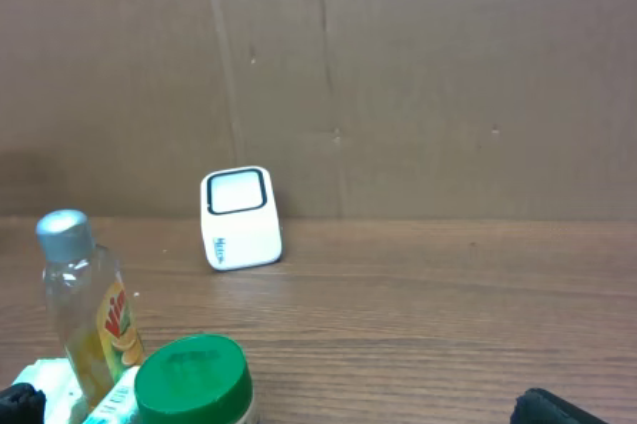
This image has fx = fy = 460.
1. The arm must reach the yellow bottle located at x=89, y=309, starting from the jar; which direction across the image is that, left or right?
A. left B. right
A
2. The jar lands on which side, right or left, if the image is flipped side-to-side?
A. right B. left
A
